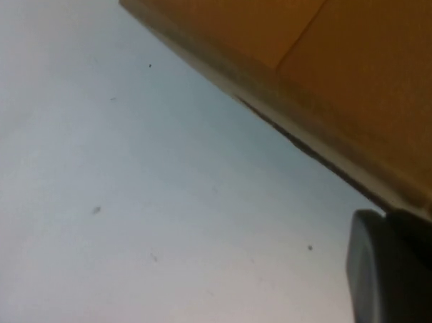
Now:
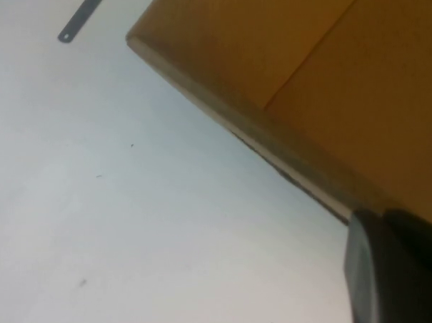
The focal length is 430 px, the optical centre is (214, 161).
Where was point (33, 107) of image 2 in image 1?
[41, 35]
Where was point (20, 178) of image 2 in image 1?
[28, 108]
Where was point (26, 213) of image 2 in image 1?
[36, 143]
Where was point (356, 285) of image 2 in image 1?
on the gripper
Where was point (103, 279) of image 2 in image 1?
[124, 207]
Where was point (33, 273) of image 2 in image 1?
[46, 203]
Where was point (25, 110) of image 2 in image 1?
[32, 39]
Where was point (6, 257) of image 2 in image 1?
[14, 189]
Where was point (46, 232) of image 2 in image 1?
[59, 161]
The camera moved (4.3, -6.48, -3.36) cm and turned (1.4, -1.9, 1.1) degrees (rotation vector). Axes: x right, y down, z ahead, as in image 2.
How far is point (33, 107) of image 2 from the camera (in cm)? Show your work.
Same point in image 1: (41, 35)
Lens distortion: small
Corrected for the turn = (41, 35) rotated by (-1.4, 1.9, -1.1) degrees = (56, 51)
Parallax in y = 51 - 107 = -56 px
Pixels from centre = 51 - 161 = -110 px
Depth = (focal length * move down - pixels from centre * move ahead) / parallax = (430 * (-6.48) - (-110) * (-3.36)) / (-56) = (-2786.4 - 369.6) / (-56) = -3156 / (-56) = 56.4 cm
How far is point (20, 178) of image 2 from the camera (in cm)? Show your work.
Same point in image 1: (28, 108)
Lens distortion: small
Corrected for the turn = (28, 108) rotated by (-1.4, 1.9, -1.1) degrees = (44, 123)
Parallax in y = 123 - 178 = -55 px
Pixels from centre = 123 - 161 = -38 px
Depth = (focal length * move down - pixels from centre * move ahead) / parallax = (430 * (-6.48) - (-38) * (-3.36)) / (-55) = (-2786.4 - 127.68) / (-55) = -2914.08 / (-55) = 53.0 cm
